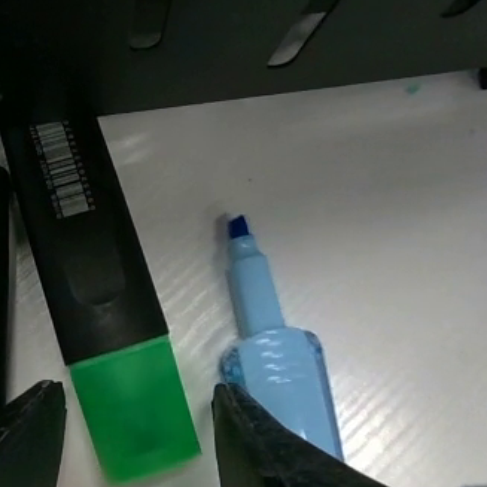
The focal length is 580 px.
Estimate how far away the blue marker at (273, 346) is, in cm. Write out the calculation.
Real size ≈ 2.5 cm
Edges: (222, 377), (303, 329)
Size in pixels = sqrt((303 - 222)^2 + (377 - 329)^2) = 94 px
Distance = focal length * real size / size in pixels = 580 * 2.5 / 94 = 15.4 cm
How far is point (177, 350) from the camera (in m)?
0.160
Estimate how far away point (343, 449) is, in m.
0.166
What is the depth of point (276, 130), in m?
0.164
